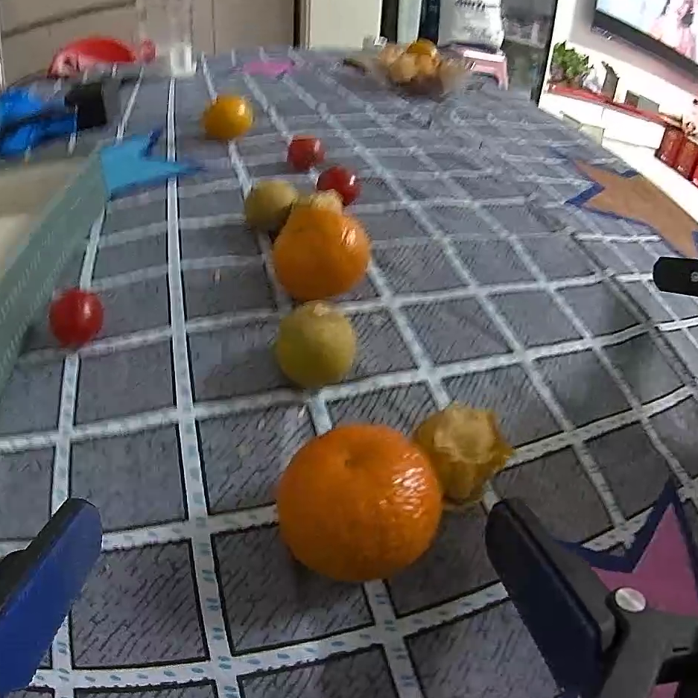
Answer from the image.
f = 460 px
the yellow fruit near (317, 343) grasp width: 2.6 cm.
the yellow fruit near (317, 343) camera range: 13.8 cm.
